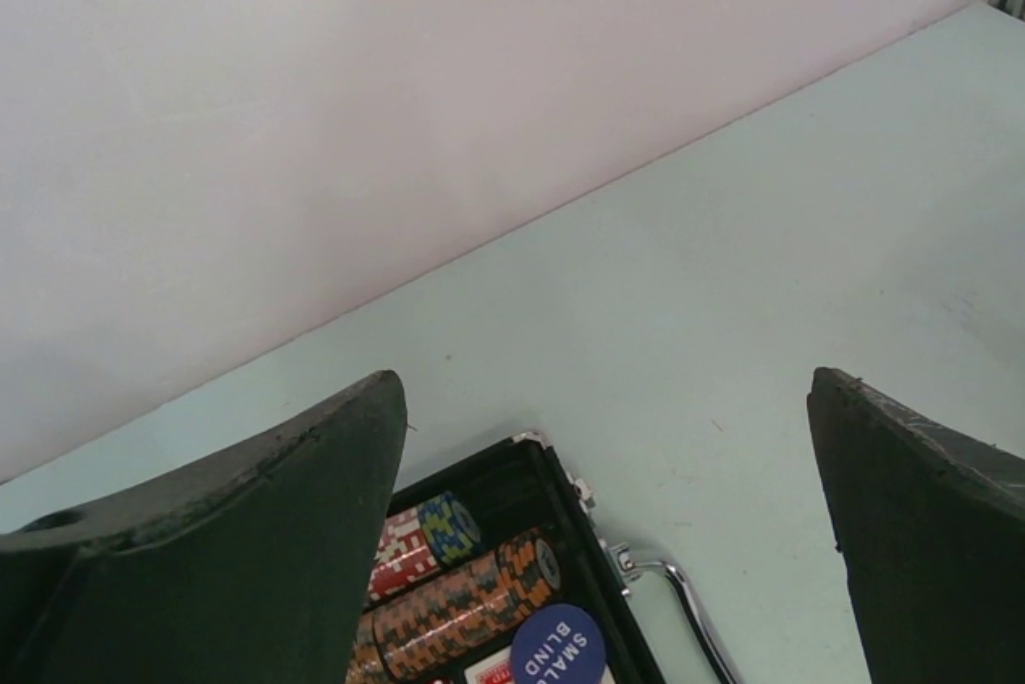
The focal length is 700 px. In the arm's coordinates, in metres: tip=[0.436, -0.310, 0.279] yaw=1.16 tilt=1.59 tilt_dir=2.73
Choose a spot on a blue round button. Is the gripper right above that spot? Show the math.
Blue round button: at (560, 641)
Where the gripper would land: (684, 677)
Error right in the image ≈ -0.059 m
Error up in the image ≈ 0.012 m
Image right, in the arm's axes = (cos(yaw), sin(yaw)) = (cos(1.16), sin(1.16)) = (0.399, 0.917)
Image up, in the arm's axes = (-sin(yaw), cos(yaw)) = (-0.917, 0.399)
Move = error right · image right + error up · image up = -0.059 · (0.399, 0.917) + 0.012 · (-0.917, 0.399) = (-0.035, -0.049) m
New position = tip + move = (0.436, -0.310) + (-0.035, -0.049) = (0.401, -0.359) m
Length of the move = √((-0.035)² + (-0.049)²) = 0.060 m
Lined up (within 0.02 m)? 0.060 ≥ 0.02, so no
